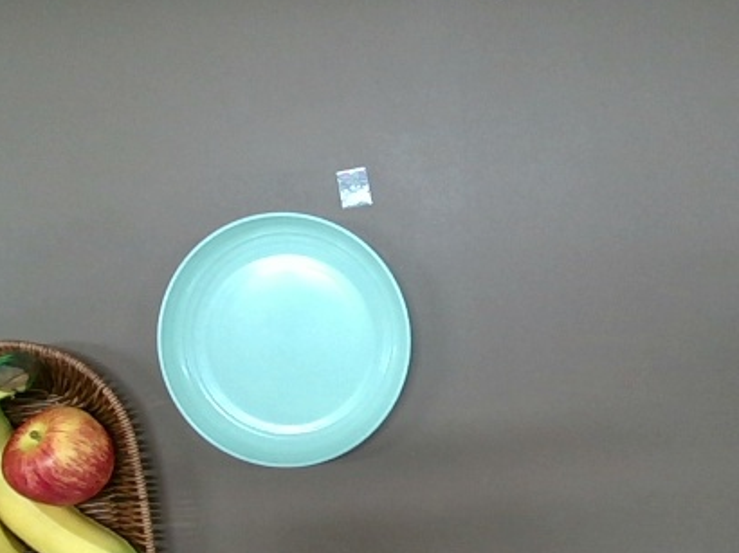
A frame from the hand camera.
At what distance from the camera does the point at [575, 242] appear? 552 mm
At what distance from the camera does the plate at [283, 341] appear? 556 mm
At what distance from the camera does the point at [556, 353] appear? 550 mm
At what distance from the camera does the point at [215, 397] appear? 553 mm
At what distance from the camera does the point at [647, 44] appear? 554 mm
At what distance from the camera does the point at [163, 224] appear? 572 mm
